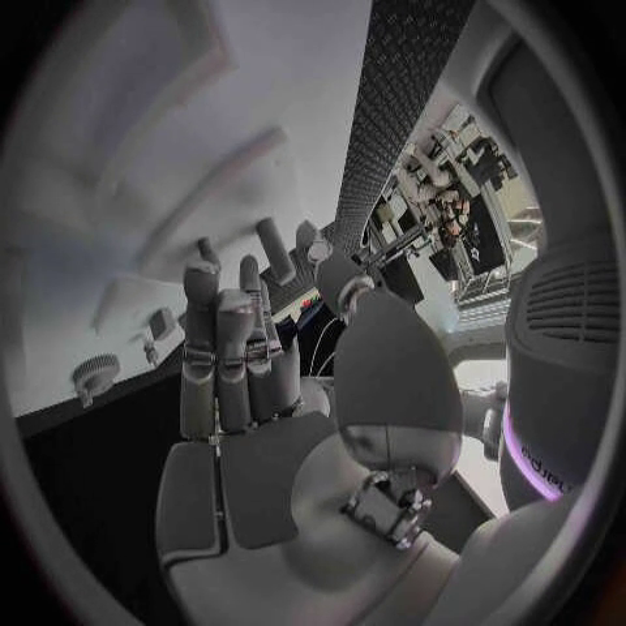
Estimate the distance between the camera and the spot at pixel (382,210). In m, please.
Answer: 1.228
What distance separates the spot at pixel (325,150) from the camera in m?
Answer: 0.104
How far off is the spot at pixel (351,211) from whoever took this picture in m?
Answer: 0.249
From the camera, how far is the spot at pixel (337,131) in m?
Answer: 0.092
